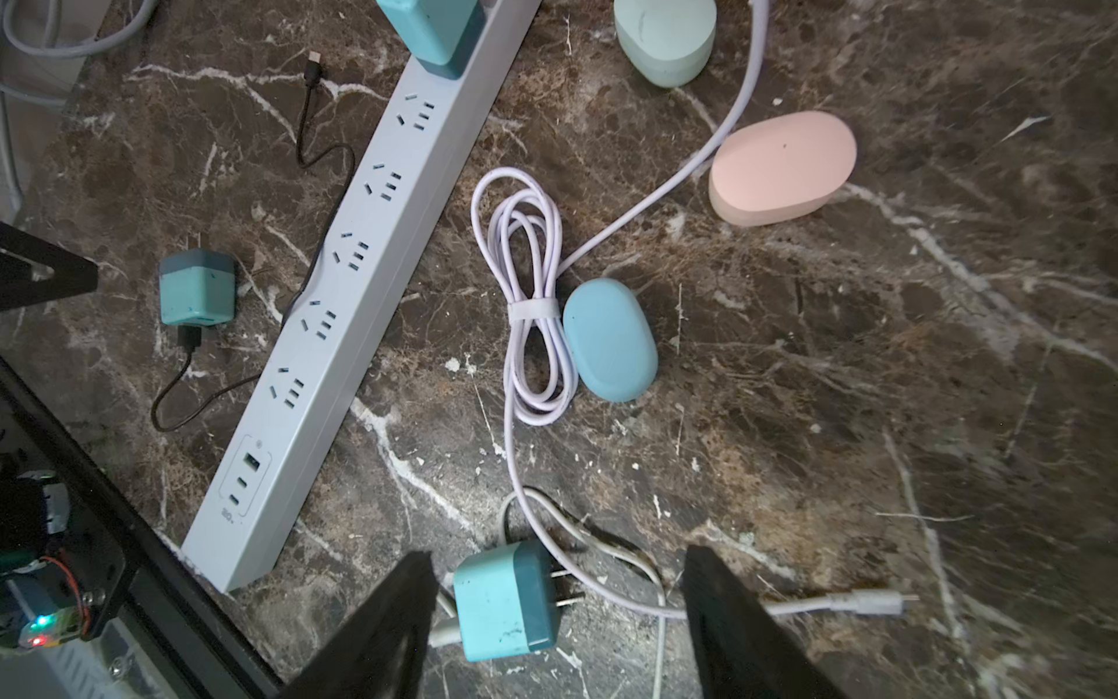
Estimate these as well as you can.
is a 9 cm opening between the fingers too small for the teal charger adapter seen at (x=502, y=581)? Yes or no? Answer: no
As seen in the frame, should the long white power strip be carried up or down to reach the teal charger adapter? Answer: down
